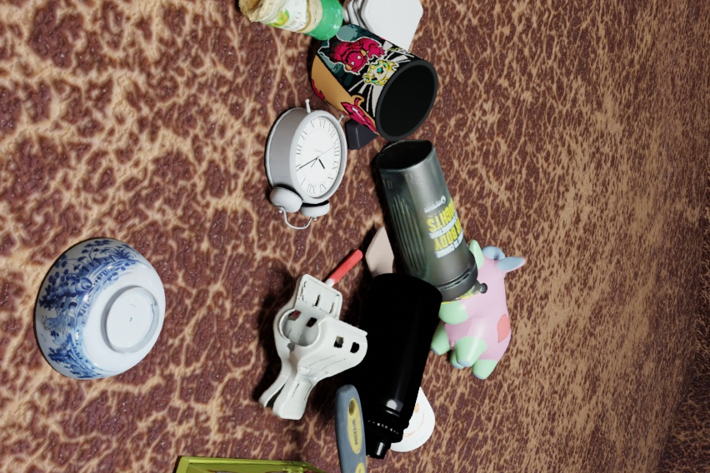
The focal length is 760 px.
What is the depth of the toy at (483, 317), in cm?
110.1
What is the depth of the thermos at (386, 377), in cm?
87.2
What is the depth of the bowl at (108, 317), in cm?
59.3
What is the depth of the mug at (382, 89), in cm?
76.9
